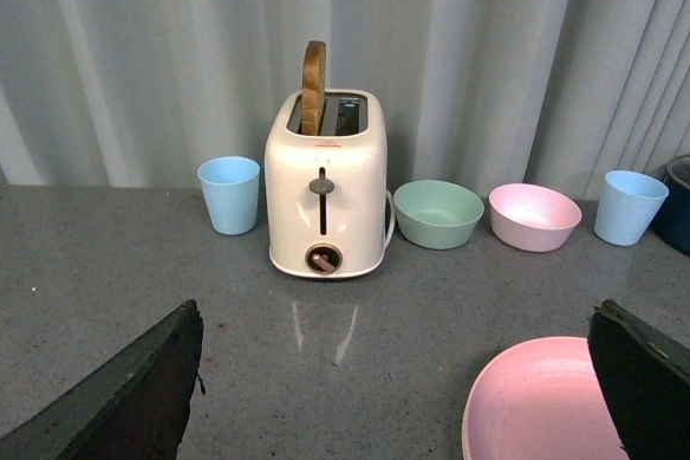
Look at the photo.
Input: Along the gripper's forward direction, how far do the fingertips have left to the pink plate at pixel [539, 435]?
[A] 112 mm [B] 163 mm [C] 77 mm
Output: B
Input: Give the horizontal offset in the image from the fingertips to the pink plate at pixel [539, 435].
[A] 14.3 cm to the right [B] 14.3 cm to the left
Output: A
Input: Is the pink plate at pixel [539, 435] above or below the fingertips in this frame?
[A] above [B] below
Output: B
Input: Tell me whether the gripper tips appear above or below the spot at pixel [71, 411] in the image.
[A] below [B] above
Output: B
